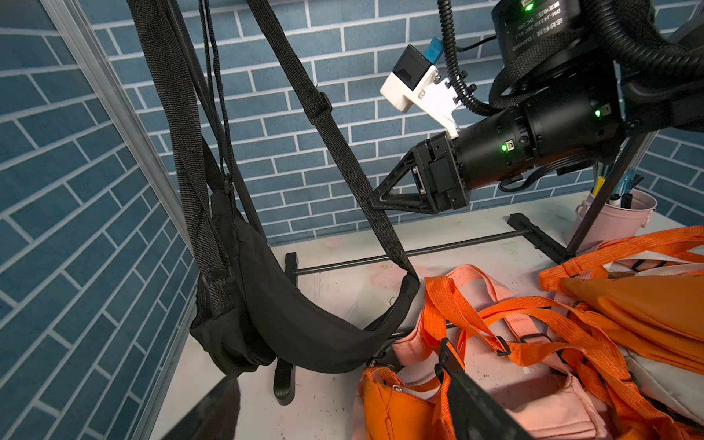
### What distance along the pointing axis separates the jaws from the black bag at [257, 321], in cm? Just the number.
13.3

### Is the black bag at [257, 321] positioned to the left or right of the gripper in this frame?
left

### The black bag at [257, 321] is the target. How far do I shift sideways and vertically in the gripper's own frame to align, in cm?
9.1 left, 10.6 down

